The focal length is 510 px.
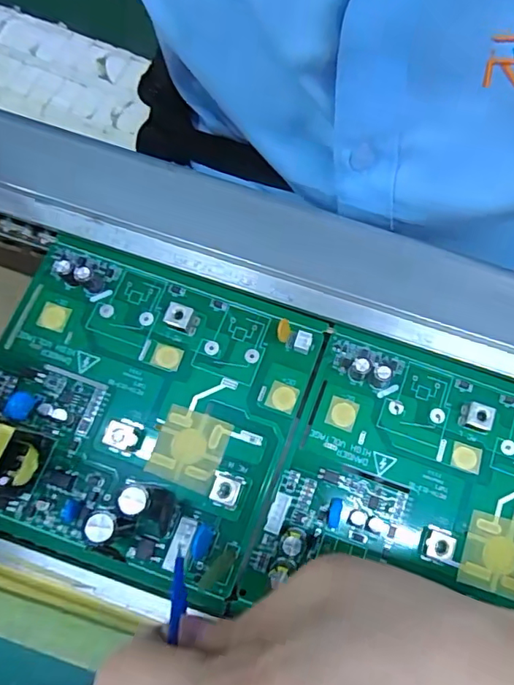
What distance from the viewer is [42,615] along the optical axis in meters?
0.186

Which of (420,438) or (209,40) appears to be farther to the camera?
(209,40)

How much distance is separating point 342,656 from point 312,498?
103mm

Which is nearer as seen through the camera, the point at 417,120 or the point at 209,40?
the point at 417,120

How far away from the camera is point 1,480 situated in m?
0.195

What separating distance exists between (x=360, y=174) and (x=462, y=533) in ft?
0.533

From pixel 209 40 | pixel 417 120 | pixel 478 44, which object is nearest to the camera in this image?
pixel 478 44

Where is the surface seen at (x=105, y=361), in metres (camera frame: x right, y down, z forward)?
(-0.063, 0.009, 0.227)

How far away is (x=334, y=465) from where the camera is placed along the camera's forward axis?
20.5cm

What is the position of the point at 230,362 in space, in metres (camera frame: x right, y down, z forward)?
(-0.010, 0.009, 0.222)

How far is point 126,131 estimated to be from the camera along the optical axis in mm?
849

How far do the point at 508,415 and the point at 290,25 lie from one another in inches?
6.91

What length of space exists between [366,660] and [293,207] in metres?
0.230

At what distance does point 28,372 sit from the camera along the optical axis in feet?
0.749

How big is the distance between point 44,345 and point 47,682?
0.418 feet

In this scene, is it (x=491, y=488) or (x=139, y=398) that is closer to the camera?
(x=491, y=488)

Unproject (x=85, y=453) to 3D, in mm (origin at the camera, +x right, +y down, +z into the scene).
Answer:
(-68, 46, 215)

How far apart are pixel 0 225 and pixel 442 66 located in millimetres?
207

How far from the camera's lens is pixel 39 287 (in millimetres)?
240

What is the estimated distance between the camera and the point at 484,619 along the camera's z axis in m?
0.103

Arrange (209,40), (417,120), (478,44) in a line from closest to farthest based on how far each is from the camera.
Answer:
(478,44) < (417,120) < (209,40)

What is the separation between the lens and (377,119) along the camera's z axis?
0.210 m

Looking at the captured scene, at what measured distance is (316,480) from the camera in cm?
20.3
